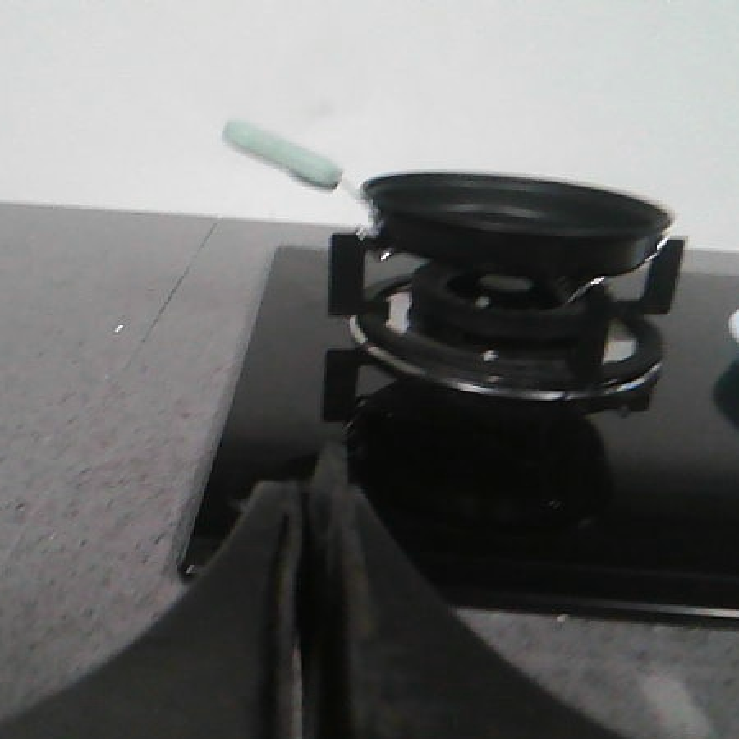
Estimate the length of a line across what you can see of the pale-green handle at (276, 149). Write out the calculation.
Physical span: about 6.4 cm
Opposite edges: (226, 124), (339, 181)
Span in pixels = sqrt((339 - 226)^2 + (181 - 124)^2) = 127 px
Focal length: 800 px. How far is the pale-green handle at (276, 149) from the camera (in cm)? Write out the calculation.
Depth = focal length * physical span / span in pixels = 800 * 6.4 / 127 = 40.3 cm
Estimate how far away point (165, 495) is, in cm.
31.9
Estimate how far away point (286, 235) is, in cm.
69.2
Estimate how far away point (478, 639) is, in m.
0.079
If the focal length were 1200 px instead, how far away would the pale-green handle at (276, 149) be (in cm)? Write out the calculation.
Depth = focal length * physical span / span in pixels = 1200 * 6.4 / 127 = 60.5 cm
